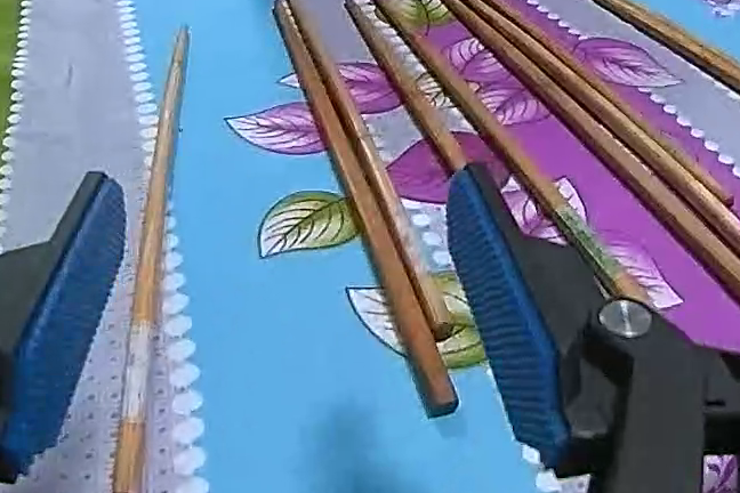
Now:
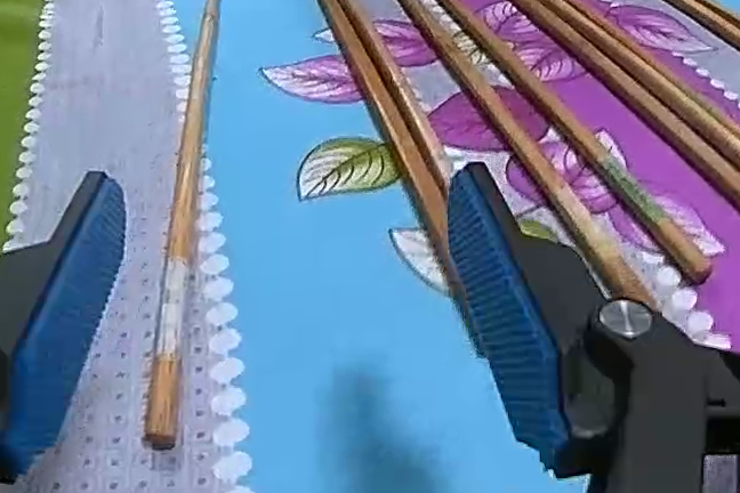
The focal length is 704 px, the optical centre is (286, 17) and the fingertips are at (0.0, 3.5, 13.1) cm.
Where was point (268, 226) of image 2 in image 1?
[230, 285]
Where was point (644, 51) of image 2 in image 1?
[610, 90]
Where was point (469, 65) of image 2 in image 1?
[432, 110]
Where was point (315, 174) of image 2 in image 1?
[276, 231]
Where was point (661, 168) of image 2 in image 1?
[621, 217]
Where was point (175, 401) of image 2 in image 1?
[139, 461]
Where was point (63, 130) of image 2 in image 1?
[34, 187]
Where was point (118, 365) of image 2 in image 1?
[87, 426]
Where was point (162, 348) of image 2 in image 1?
[127, 411]
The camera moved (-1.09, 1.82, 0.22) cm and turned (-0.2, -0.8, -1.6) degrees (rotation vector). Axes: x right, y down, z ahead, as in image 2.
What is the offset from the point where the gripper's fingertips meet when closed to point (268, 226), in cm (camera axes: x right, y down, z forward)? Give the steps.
Match in image 1: (230, 285)
Lens distortion: too large to triangulate
Estimated depth ≈ 19.2 cm
Right of the camera ≈ -0.5 cm
Down from the camera ≈ 5.9 cm
From the fingertips = (right, down, depth) − fingertips = (-0.5, 5.9, 19.2) − (0.0, 3.5, 13.1) = (-0.5, 2.4, 6.1) cm
Between the fingers? no
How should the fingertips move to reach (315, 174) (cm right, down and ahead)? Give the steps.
Match in image 1: (276, 231)
Lens distortion: too large to triangulate
Estimated depth ≈ 21.3 cm
Right of the camera = (x − centre x) × depth / focal length = (315 − 286) × 21.3 / 704 = 0.9 cm
Down from the camera = (y − centre y) × depth / focal length = (174 − 17) × 21.3 / 704 = 4.8 cm
From the fingertips = (right, down, depth) − fingertips = (0.9, 4.8, 21.3) − (0.0, 3.5, 13.1) = (0.9, 1.3, 8.2) cm
Between the fingers? no
